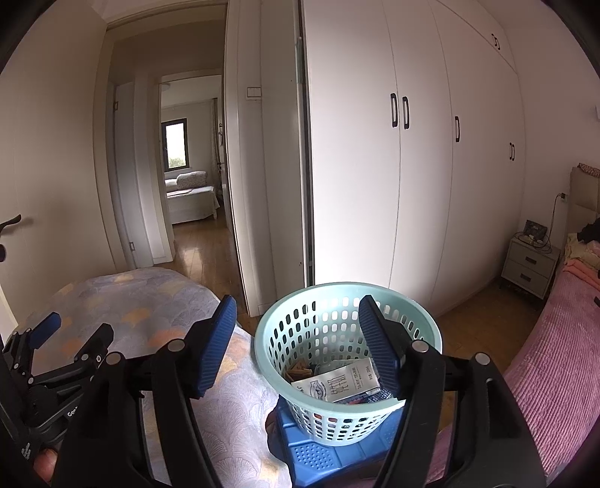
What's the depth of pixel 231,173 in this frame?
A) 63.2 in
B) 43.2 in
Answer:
B) 43.2 in
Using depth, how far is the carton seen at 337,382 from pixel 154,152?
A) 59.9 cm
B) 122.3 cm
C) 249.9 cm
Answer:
C) 249.9 cm
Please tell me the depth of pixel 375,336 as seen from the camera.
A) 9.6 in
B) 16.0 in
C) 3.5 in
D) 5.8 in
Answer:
C) 3.5 in
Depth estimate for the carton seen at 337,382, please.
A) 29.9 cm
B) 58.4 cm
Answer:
A) 29.9 cm
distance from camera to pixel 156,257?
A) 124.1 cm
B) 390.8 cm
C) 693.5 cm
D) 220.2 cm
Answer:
D) 220.2 cm
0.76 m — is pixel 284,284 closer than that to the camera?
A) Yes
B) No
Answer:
B) No
